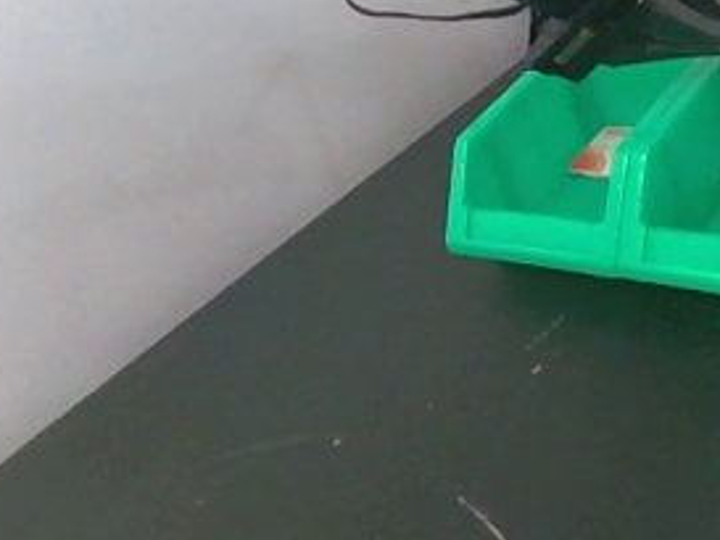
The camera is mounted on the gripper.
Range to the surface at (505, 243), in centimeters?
Roughly 59.3 cm
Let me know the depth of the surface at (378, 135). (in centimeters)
Roughly 87.5 cm
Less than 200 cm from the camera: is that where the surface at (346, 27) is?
Yes
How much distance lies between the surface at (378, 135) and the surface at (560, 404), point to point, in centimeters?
Roughly 40.8 cm
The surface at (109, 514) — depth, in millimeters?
Roughly 593 mm
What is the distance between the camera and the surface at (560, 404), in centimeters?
Roughly 51.9 cm
